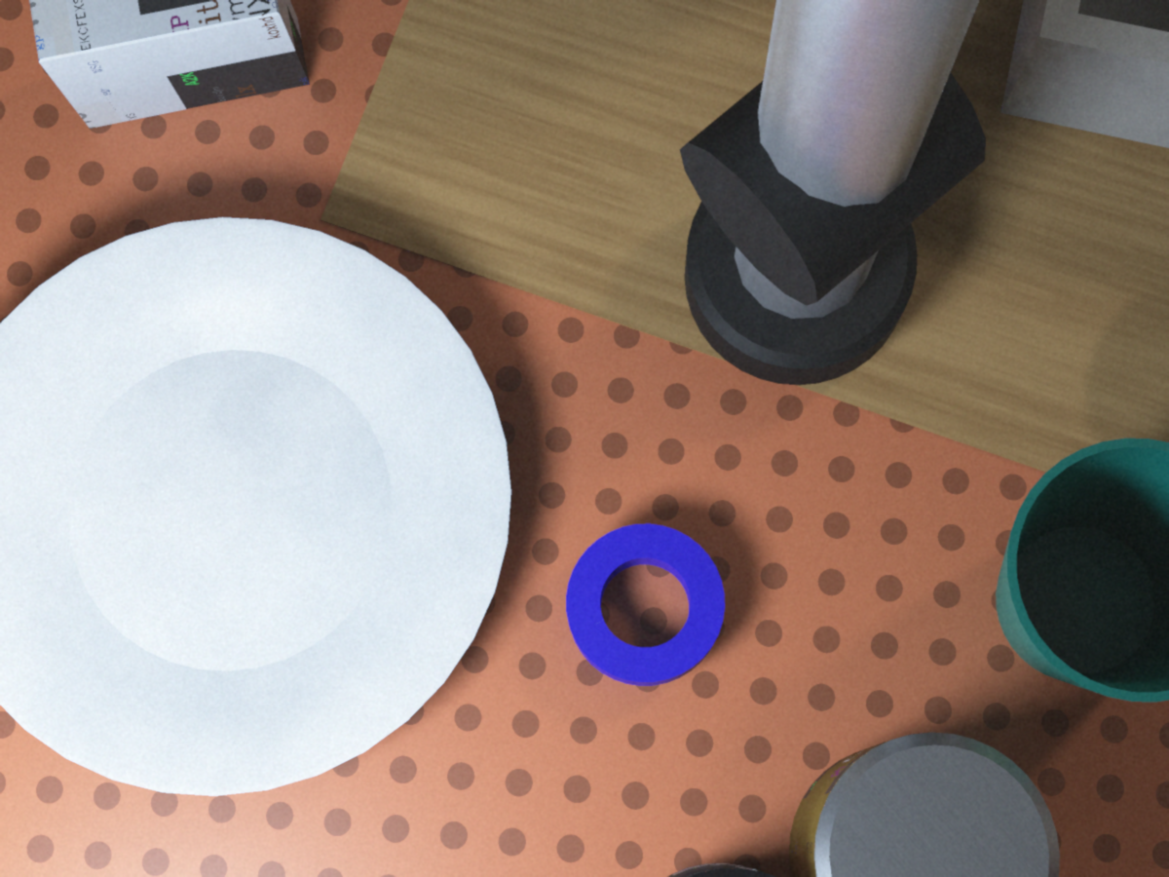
The range from the camera to the cup seen at (1094, 571) is 73.6 centimeters.
From the viewpoint of this photo, the spot at (615, 217) is 76.8 centimeters away.
From where the picture was taken, the box seen at (166, 53) is about 72.7 centimeters away.
Relative to the camera, the plate seen at (238, 506) sits at a depth of 74.7 centimeters.
The spot at (29, 554) has a depth from the camera of 74.0 centimeters.
Looking at the spot at (951, 818) and the spot at (34, 16), what sits nearer the lens is the spot at (951, 818).
